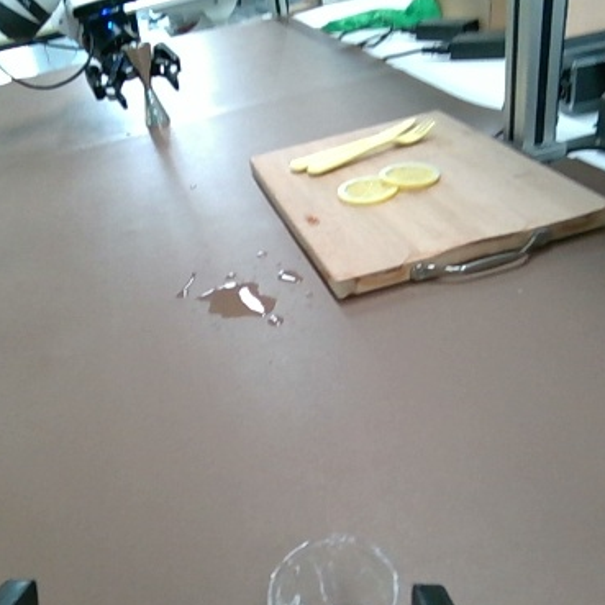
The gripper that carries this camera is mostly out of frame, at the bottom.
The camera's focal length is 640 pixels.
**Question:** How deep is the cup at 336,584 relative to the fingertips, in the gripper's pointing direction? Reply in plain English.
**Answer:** Estimated 5.0 in.

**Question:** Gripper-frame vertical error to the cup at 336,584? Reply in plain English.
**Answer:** It's 2.2 in down in the gripper's frame.

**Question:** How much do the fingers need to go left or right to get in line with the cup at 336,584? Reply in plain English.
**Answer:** Estimate: 1.6 in to the right.

